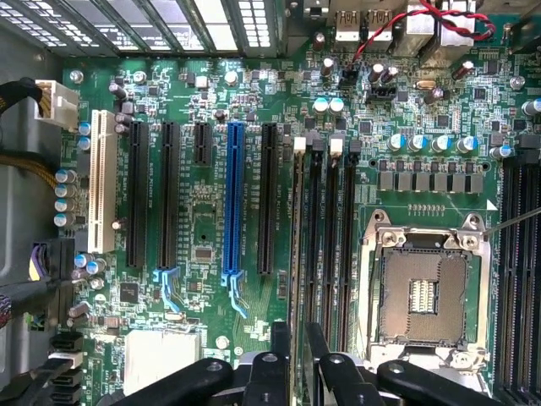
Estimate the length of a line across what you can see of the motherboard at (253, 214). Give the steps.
True span ≈ 27.2 cm
Edge pixels: (57, 222), (501, 204)
Span in pixels = √((501 - 57)² + (222 - 204)²) = 444 px
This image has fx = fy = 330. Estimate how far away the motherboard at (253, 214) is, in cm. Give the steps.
Distance from the camera = focal length × true span / span in pixels = 330 × 27.2 / 444 = 20.2 cm
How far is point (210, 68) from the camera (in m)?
0.208
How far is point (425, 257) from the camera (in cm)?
19.9
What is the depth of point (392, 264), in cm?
20.0
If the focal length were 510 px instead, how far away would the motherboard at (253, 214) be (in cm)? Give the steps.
Distance from the camera = focal length × true span / span in pixels = 510 × 27.2 / 444 = 31.2 cm
